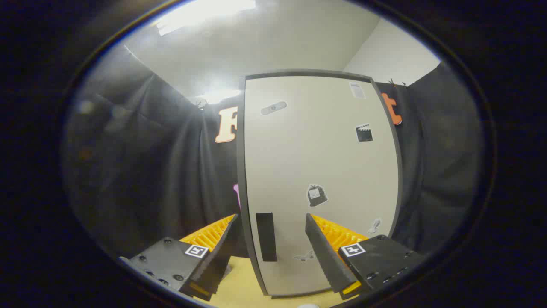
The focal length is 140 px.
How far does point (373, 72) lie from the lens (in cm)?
95.1

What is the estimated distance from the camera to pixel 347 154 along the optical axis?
0.766 feet

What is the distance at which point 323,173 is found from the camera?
0.762 feet

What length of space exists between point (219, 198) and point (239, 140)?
2.389ft

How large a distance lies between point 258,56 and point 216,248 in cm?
201.9

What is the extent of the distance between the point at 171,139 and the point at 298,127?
0.791 metres

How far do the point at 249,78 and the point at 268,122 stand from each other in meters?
0.152

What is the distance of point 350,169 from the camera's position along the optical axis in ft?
0.750

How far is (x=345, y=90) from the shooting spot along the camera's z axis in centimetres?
25.5

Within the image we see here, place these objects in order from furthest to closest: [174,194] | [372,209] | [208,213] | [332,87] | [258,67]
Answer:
[258,67]
[208,213]
[174,194]
[332,87]
[372,209]

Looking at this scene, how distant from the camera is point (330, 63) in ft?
4.888

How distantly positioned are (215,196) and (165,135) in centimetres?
54.3

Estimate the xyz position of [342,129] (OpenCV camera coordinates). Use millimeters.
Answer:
(125, -65, 241)

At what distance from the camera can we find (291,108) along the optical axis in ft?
0.837

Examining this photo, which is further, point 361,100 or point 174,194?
point 174,194

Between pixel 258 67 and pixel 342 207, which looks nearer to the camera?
pixel 342 207

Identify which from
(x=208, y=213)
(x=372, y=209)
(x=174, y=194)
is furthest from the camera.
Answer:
(x=208, y=213)

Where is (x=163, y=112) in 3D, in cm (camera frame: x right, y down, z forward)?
(-64.3, -30.5, 55.6)

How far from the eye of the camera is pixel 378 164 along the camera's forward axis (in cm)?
22.5

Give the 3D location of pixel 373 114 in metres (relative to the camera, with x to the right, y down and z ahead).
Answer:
(0.212, -0.113, 0.241)

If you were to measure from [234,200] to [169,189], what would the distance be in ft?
1.371

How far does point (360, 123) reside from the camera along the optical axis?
0.240 m
